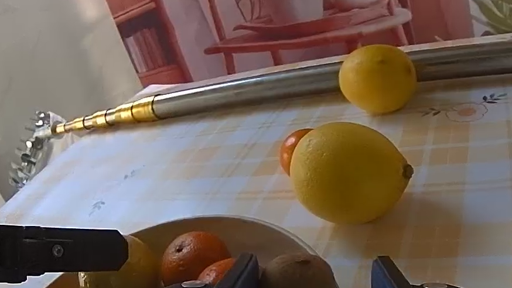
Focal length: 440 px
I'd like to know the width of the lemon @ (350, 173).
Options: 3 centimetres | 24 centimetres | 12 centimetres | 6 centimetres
6 centimetres
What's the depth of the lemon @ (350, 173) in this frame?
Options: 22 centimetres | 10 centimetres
22 centimetres
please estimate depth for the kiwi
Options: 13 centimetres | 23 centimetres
13 centimetres
